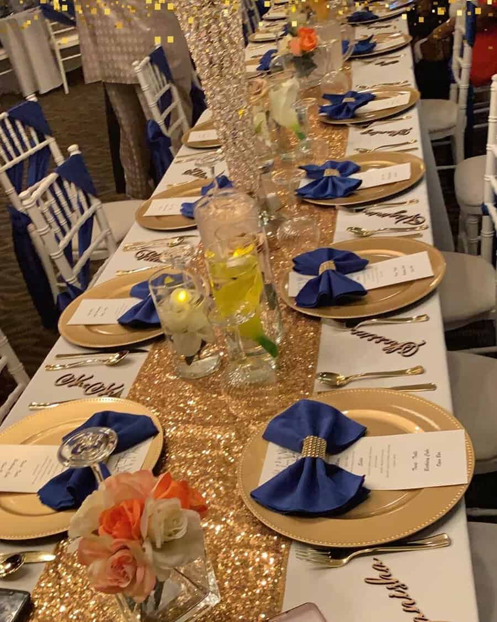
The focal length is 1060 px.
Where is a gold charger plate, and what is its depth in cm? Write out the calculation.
Pixel: (379, 504)
Edges: (257, 517), (467, 435)
Apparent size = √((467 - 257)² + (517 - 435)²) = 225 px
Real size ≈ 30.9 cm
Depth = focal length · real size / apparent size = 1060 · 30.9 / 225 = 145.6 cm
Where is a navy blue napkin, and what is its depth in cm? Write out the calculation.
Pixel: (84, 477)
Edges: (49, 506), (138, 416)
Apparent size = √((138 - 49)² + (506 - 416)²) = 127 px
Real size ≈ 19.1 cm
Depth = focal length · real size / apparent size = 1060 · 19.1 / 127 = 159.4 cm
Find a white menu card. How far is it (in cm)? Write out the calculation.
Pixel: (391, 459)
Edges: (264, 463), (466, 459)
Apparent size = √((466 - 264)² + (463 - 459)²) = 202 px
Real size ≈ 28.5 cm
Depth = focal length · real size / apparent size = 1060 · 28.5 / 202 = 149.6 cm
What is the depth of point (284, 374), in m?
1.765
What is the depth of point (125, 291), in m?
2.144
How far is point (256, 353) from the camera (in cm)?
178.5
